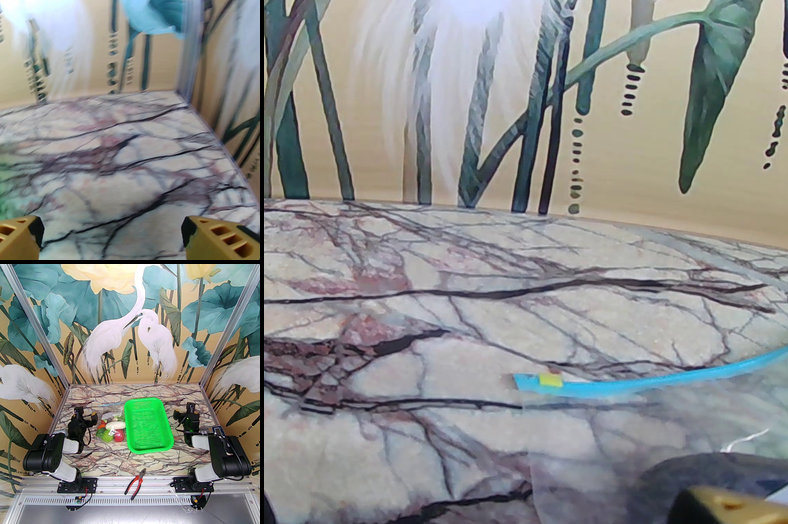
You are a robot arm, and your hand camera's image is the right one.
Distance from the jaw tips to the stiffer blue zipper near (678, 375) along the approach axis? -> 15.5 centimetres.
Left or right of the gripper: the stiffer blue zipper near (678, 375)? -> Right.
